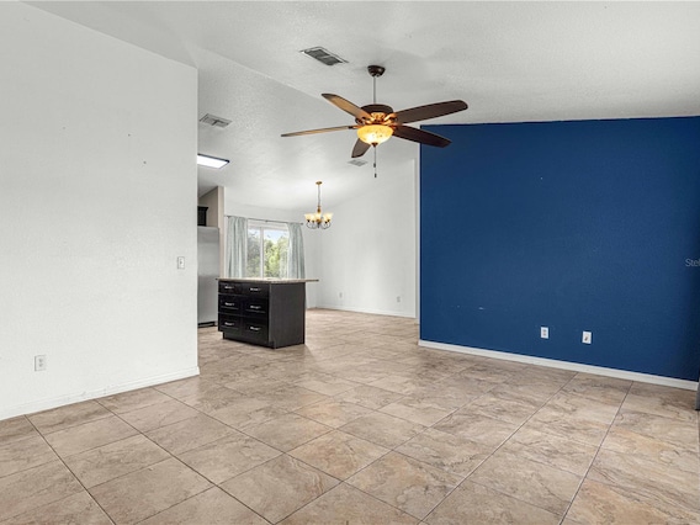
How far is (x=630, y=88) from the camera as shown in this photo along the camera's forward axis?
11.2 ft

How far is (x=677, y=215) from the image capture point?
3.94 meters

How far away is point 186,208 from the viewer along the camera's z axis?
3850 mm

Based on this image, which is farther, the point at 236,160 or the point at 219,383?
the point at 236,160

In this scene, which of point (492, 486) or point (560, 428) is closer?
point (492, 486)

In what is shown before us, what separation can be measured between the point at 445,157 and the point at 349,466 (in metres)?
4.03

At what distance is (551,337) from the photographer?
4567 millimetres

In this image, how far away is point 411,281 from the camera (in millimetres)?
8324

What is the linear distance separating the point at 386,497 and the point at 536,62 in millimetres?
3105

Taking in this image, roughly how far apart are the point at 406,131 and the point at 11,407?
362 cm

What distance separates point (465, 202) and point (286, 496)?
4052 mm

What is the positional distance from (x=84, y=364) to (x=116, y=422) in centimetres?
69

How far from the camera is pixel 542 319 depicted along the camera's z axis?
4.62 metres

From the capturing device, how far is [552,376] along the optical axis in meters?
4.18

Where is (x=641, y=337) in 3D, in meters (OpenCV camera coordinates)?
(2.81, 0.72, 4.10)

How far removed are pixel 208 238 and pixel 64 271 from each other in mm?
3856

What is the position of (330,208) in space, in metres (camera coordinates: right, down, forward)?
(-0.46, -1.27, 9.78)

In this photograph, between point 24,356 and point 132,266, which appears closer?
point 24,356

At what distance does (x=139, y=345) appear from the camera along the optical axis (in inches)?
139

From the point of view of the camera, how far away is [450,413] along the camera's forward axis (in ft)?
10.1

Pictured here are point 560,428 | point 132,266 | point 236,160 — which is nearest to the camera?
point 560,428

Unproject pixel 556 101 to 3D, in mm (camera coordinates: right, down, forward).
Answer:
(1909, -1491, 3911)

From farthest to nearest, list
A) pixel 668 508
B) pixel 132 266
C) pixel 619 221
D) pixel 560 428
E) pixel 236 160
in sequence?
pixel 236 160
pixel 619 221
pixel 132 266
pixel 560 428
pixel 668 508
